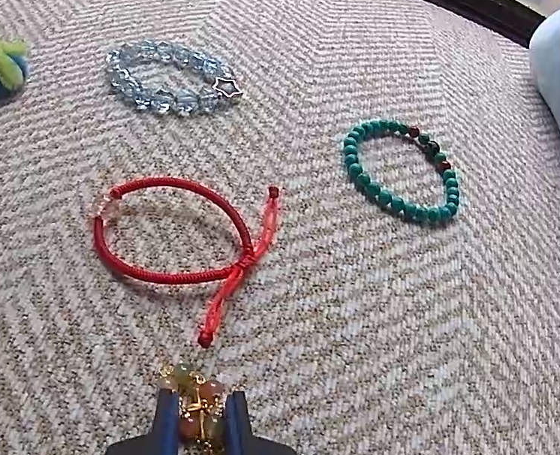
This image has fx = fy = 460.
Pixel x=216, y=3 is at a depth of 29 centimeters.
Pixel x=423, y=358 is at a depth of 15 centimeters.
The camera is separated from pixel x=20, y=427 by 10 centimeters.
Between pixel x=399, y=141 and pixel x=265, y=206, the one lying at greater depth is pixel x=399, y=141.
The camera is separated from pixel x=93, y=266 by 14 centimeters.
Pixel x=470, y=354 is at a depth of 15 centimeters.
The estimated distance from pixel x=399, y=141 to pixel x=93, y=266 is 15 centimeters.
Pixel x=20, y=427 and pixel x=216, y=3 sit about 28 centimeters from each other.
